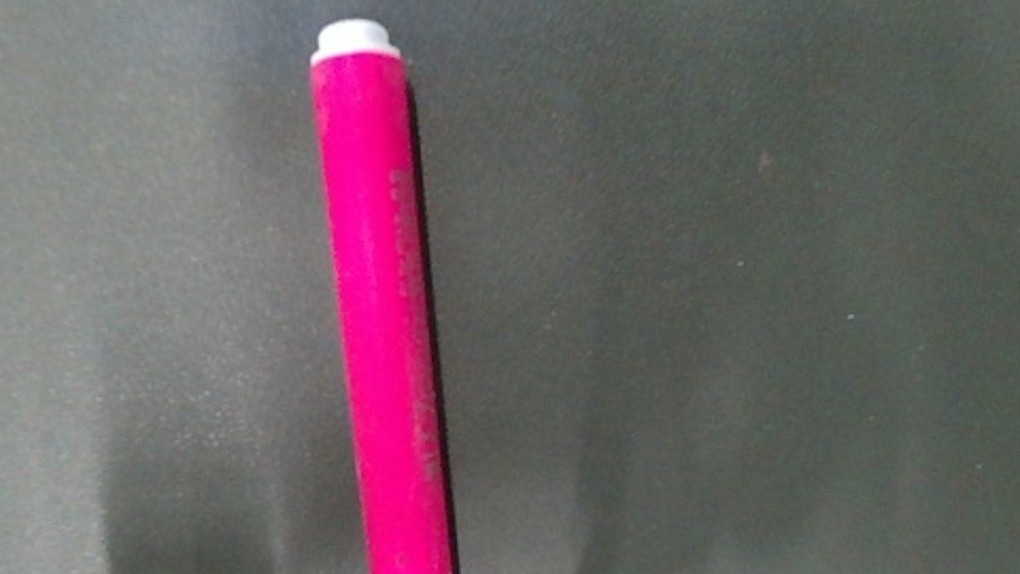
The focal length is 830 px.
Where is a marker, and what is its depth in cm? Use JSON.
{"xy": [394, 402], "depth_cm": 14.5}
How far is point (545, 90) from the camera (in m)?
0.15
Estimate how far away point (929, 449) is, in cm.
16.4
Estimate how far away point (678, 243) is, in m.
0.16
